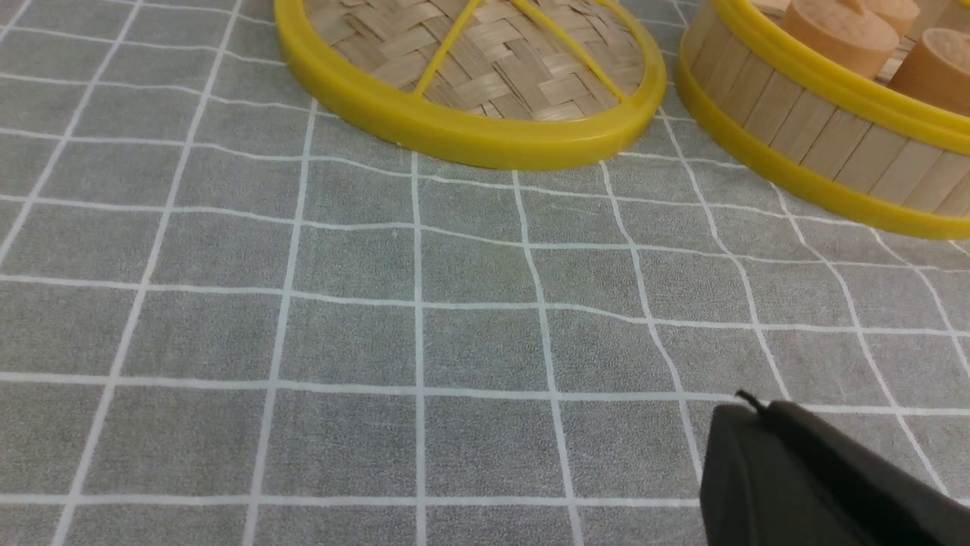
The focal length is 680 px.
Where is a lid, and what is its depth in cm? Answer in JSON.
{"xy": [470, 129], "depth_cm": 30.8}
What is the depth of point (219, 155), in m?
0.286
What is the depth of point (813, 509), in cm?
8.6
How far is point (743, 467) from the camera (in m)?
0.095
